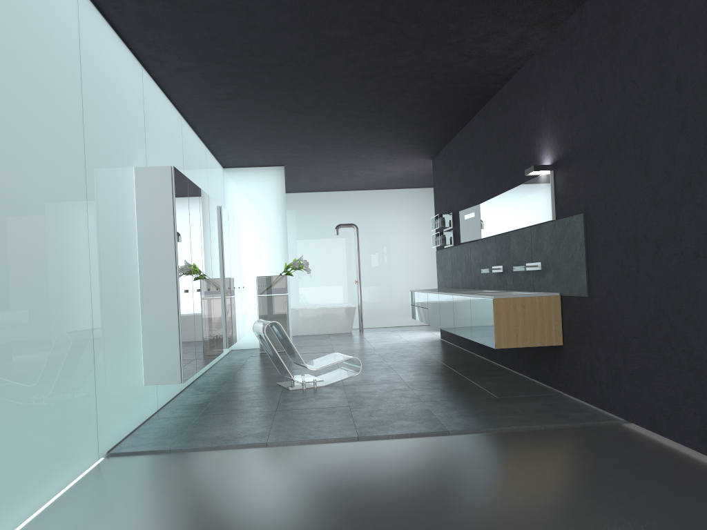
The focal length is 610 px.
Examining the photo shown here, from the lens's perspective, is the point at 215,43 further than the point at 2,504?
Yes

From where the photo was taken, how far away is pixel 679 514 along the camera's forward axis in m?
3.29

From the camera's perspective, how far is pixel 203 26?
19.0 ft

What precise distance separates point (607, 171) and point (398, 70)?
295cm

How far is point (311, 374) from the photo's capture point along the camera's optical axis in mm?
8809

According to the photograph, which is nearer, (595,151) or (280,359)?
(595,151)

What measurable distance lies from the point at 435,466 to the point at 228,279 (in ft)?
20.3

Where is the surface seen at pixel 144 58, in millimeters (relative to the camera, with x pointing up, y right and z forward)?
(2340, -2220, 6506)

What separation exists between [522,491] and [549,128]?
423 centimetres

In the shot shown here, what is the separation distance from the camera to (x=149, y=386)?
21.0 feet

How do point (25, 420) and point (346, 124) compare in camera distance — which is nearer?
point (25, 420)

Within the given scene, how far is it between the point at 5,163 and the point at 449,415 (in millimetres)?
4192

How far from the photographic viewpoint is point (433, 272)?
16810 mm

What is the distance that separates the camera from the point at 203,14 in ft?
18.2

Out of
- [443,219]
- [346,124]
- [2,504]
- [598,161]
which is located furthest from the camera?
[443,219]

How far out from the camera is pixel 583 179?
19.2ft

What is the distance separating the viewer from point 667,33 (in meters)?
4.39

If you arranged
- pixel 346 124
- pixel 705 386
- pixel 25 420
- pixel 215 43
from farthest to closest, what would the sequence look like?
1. pixel 346 124
2. pixel 215 43
3. pixel 705 386
4. pixel 25 420

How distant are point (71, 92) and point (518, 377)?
5.84 metres

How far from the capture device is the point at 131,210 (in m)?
6.05

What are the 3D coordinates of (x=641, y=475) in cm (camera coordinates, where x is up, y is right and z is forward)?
(-127, 185, 392)

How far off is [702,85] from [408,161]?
904 cm

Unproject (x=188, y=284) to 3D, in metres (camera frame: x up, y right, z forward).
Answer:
(-0.07, -1.80, 6.70)
